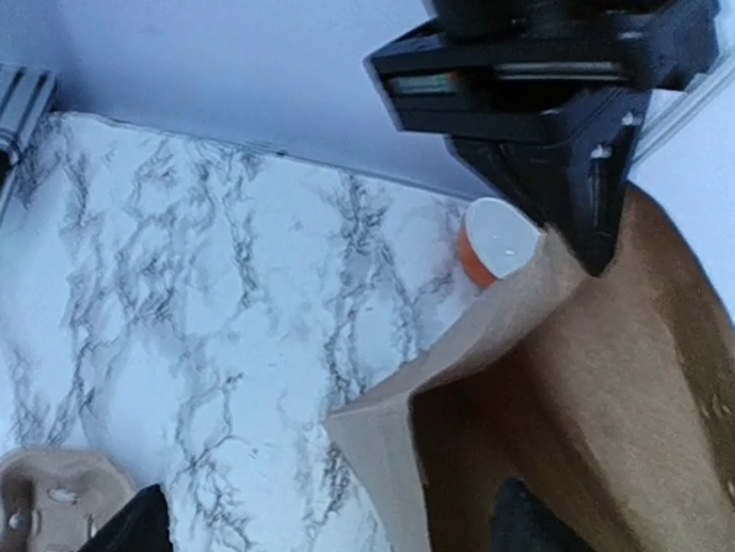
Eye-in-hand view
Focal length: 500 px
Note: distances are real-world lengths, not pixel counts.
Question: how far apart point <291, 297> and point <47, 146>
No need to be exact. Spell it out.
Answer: Twenty-eight centimetres

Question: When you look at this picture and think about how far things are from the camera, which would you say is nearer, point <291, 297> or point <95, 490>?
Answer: Point <95, 490>

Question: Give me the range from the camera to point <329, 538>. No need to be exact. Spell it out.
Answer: Thirty-six centimetres

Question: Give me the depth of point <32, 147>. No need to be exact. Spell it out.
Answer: Forty centimetres

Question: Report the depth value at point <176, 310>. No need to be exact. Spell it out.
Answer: Thirty-nine centimetres

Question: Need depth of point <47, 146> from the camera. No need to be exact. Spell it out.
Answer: Forty-one centimetres

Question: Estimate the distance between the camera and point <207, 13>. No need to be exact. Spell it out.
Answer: Forty-two centimetres

